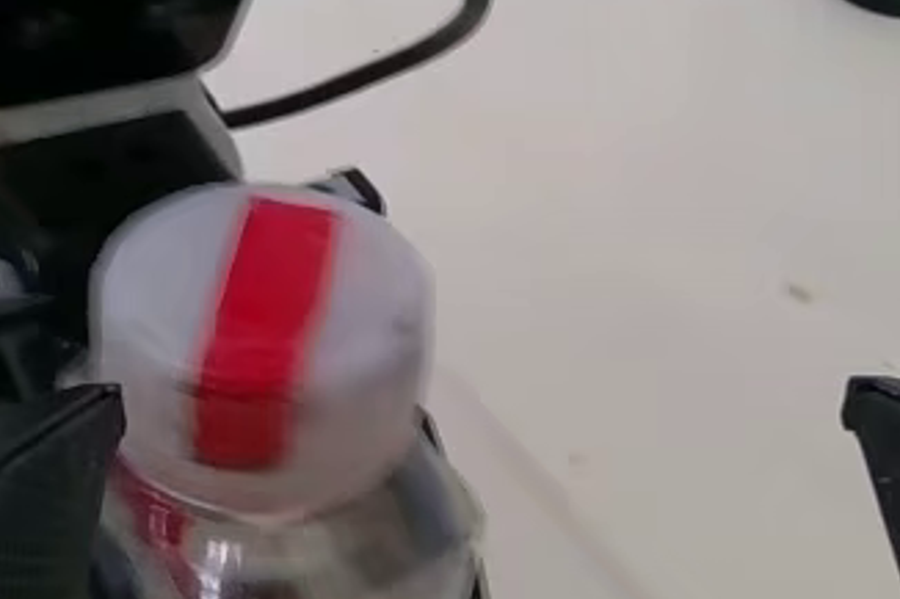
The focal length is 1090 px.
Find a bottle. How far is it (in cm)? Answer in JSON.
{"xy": [291, 523], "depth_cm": 13.0}
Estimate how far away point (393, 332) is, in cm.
12.7
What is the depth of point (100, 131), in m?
0.180
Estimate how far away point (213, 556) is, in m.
0.131
